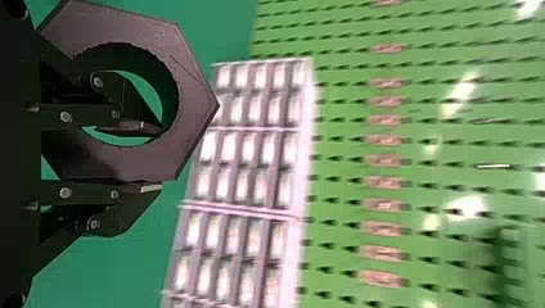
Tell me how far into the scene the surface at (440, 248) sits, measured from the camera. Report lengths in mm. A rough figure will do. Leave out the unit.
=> 540
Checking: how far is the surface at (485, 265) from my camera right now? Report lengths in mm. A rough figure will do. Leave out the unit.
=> 513
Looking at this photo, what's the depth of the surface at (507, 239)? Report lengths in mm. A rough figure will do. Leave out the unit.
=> 490
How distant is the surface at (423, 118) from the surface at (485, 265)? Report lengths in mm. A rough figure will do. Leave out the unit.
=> 314
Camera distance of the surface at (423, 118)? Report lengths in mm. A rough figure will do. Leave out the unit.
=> 622
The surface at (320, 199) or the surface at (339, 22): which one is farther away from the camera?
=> surface at (339, 22)
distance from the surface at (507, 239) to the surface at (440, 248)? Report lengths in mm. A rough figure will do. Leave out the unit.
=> 108
